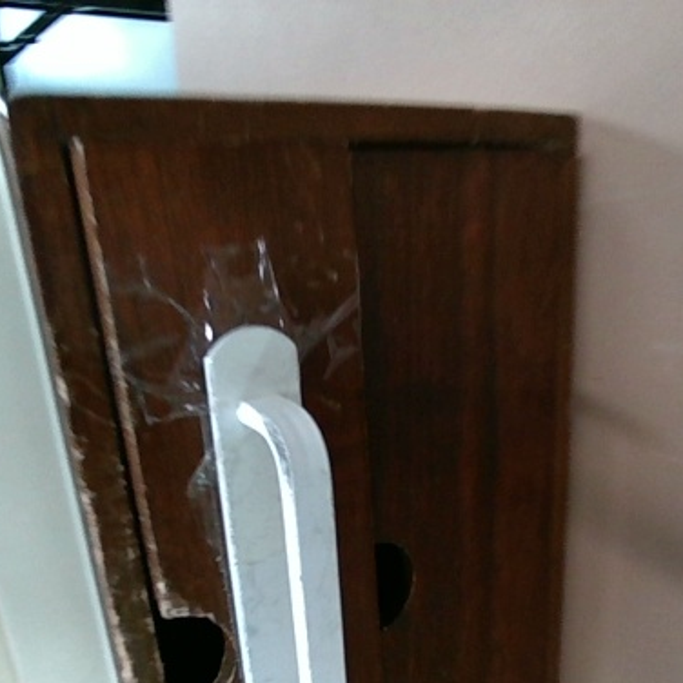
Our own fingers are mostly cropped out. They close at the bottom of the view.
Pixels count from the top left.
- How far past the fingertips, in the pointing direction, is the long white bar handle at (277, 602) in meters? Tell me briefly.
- Around 0.081 m forward.
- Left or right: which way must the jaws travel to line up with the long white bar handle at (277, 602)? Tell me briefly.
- It's left for the long white bar handle at (277, 602).
